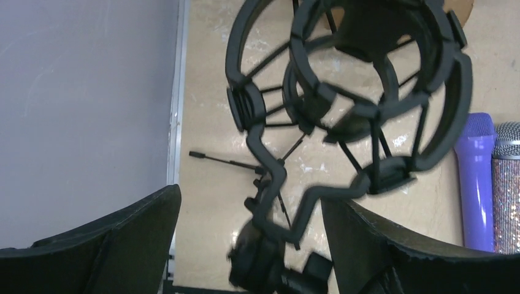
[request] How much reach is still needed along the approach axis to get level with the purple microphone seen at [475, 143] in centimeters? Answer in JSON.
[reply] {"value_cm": 15.0}
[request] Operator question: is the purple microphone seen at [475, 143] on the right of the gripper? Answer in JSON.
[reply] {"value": true}
